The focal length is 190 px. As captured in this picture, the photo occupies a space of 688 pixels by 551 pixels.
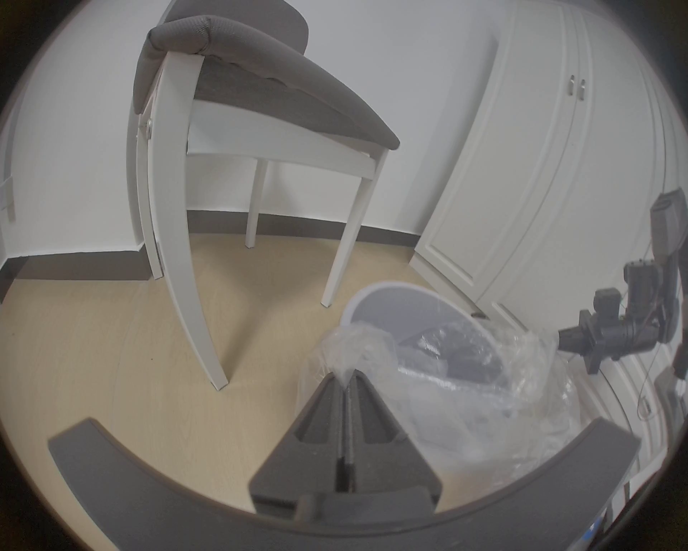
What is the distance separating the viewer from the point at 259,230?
0.715m

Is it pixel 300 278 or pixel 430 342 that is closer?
pixel 430 342

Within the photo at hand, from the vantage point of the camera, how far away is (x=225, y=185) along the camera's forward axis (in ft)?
1.820

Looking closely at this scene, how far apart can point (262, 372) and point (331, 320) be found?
0.723 ft

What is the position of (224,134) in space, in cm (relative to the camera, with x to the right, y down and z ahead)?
(-8.7, -10.3, 10.1)

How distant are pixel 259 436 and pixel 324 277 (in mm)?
488

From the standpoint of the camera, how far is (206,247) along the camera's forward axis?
0.550 m

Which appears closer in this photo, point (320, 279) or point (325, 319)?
point (325, 319)

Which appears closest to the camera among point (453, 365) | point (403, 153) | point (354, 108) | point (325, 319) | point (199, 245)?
point (354, 108)

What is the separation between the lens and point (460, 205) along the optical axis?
2.187 feet

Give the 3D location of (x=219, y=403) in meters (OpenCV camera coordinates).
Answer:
(-0.209, 0.216, 0.238)

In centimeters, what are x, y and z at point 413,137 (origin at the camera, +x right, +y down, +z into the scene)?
(33.7, -66.0, 72.8)

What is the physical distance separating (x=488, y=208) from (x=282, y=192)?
2.628 feet

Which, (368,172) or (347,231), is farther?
(347,231)

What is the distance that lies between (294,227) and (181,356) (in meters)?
0.637

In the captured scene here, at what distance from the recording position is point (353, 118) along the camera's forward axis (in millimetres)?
170

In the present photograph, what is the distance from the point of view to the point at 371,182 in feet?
1.115

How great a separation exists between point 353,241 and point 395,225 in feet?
2.326

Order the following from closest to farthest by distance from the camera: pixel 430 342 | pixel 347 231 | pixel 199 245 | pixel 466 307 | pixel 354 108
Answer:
pixel 354 108
pixel 430 342
pixel 347 231
pixel 199 245
pixel 466 307

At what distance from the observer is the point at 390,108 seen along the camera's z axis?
0.601m

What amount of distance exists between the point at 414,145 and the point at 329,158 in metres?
0.817

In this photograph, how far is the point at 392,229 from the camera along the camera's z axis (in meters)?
1.048

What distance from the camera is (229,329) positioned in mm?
359
